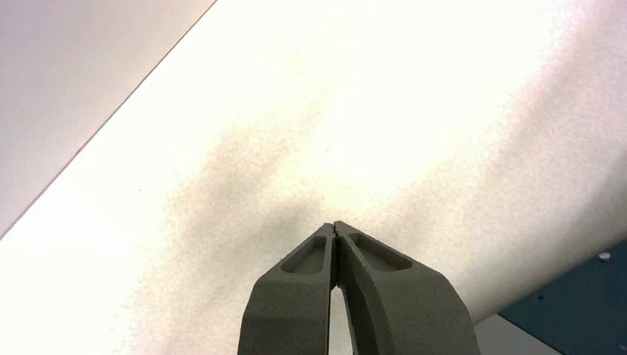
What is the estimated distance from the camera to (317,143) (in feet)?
0.619

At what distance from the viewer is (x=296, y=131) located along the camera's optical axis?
18.7cm

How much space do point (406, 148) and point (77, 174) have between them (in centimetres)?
18.8

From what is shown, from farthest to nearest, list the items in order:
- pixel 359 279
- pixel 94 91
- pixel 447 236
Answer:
pixel 447 236 > pixel 94 91 > pixel 359 279

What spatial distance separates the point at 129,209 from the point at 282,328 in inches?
5.74

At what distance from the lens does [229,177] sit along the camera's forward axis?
0.602 feet

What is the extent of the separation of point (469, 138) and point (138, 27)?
20.0cm

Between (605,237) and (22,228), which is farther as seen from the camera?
(605,237)

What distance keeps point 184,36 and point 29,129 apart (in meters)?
0.093

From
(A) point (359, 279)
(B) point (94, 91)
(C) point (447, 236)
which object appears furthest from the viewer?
(C) point (447, 236)

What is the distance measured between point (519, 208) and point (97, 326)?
0.852ft

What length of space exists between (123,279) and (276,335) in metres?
0.148

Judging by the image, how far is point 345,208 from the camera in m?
0.190

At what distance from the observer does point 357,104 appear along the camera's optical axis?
19.1cm

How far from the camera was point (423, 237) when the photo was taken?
0.195 m

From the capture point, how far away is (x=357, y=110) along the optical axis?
19.1 centimetres

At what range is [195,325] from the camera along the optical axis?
0.181 metres

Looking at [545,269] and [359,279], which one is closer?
[359,279]

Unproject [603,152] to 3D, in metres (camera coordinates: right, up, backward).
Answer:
(0.191, 0.018, -0.208)

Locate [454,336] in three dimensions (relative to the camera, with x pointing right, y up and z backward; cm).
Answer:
(3.1, -3.4, -6.9)

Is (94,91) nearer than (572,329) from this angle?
Yes

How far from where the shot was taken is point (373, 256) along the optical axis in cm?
10.0

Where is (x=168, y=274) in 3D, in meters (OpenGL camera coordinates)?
(-0.081, -0.053, -0.180)
